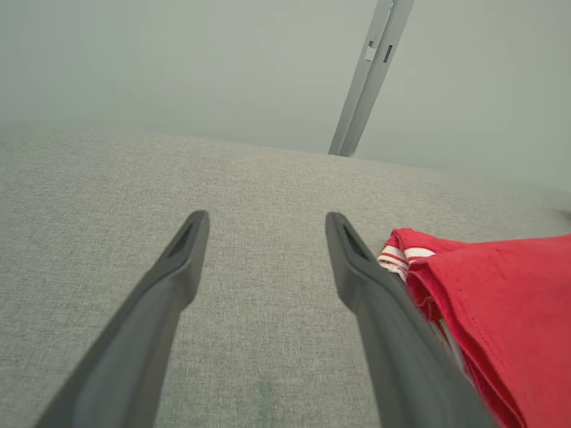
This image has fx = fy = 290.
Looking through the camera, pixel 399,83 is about 67.2 cm away.
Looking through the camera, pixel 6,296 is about 15.5 cm away.
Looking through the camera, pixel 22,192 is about 22.3 cm away.
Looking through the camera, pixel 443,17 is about 59.9 cm away.
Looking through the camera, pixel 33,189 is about 22.8 cm away.
